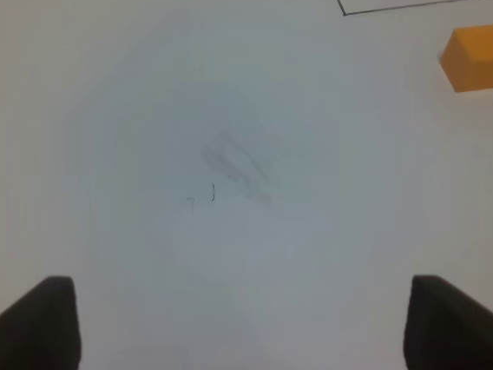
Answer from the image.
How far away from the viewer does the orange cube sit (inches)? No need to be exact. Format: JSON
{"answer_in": 17}
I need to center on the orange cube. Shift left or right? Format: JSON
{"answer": "right"}
